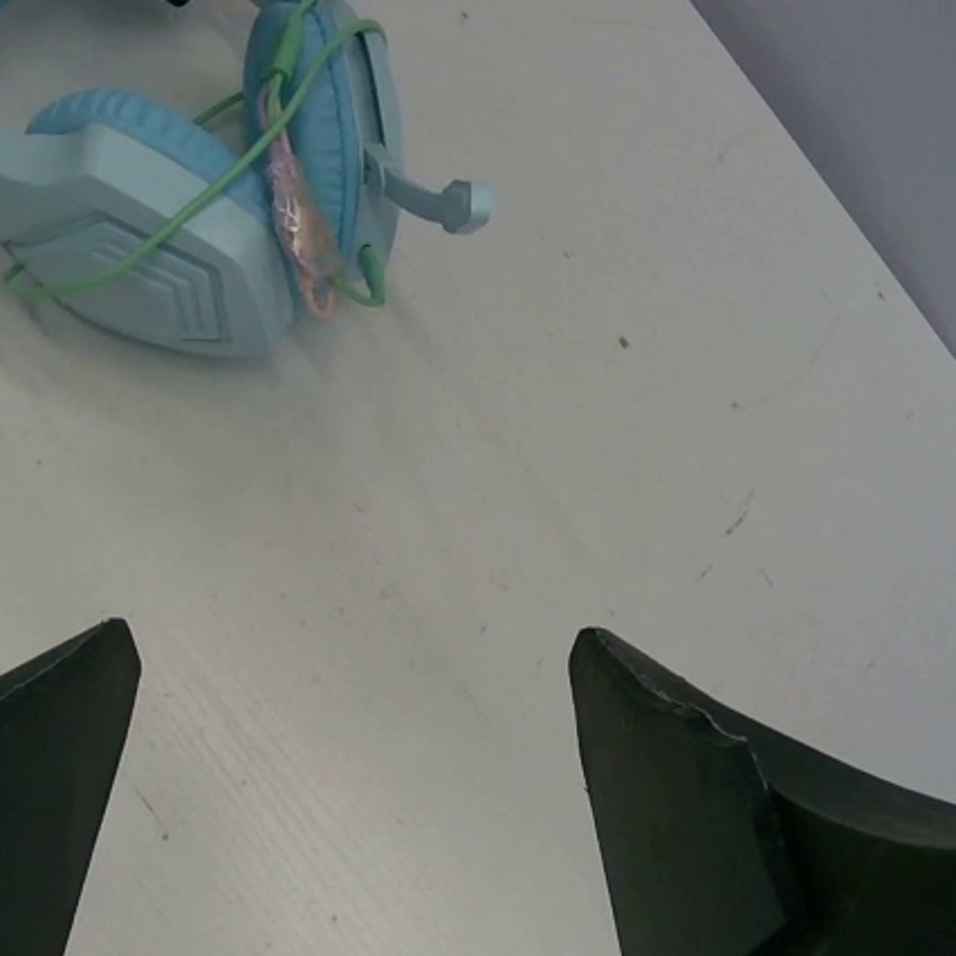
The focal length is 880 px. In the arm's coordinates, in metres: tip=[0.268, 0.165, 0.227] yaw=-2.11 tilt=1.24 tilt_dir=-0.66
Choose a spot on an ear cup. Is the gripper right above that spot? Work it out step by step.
Ear cup: pixel (326, 124)
Going straight down, the gripper lands at: (188, 764)
Gap right in the picture ≈ 0.017 m
Gap up in the picture ≈ 0.215 m
Picture right, in the arm's axes = (cos(yaw), sin(yaw)) = (cos(-2.11), sin(-2.11)) = (-0.513, -0.858)
Picture up, in the arm's axes = (-sin(yaw), cos(yaw)) = (0.858, -0.513)
Move = gap right × picture right + gap up × picture up = 0.017 × (-0.513, -0.858) + 0.215 × (0.858, -0.513) = (0.176, -0.125) m
Target = tip + move = (0.268, 0.165) + (0.176, -0.125) = (0.444, 0.040) m
Length of the move = √(0.176² + (-0.125)²) = 0.216 m
Lined up (within 0.02 m)? 0.216 ≥ 0.02, so no
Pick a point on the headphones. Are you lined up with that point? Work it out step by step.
Headphones: pixel (187, 245)
Going straight down, the gripper lands at: (188, 764)
Gap right in the picture ≈ -0.025 m
Gap up in the picture ≈ 0.168 m
Picture right, in the arm's axes = (cos(yaw), sin(yaw)) = (cos(-2.11), sin(-2.11)) = (-0.513, -0.858)
Picture up, in the arm's axes = (-sin(yaw), cos(yaw)) = (0.858, -0.513)
Move = gap right × picture right + gap up × picture up = -0.025 × (-0.513, -0.858) + 0.168 × (0.858, -0.513) = (0.157, -0.065) m
Target = tip + move = (0.268, 0.165) + (0.157, -0.065) = (0.425, 0.100) m
Length of the move = √(0.157² + (-0.065)²) = 0.170 m
Lined up (within 0.02 m)? 0.170 ≥ 0.02, so no
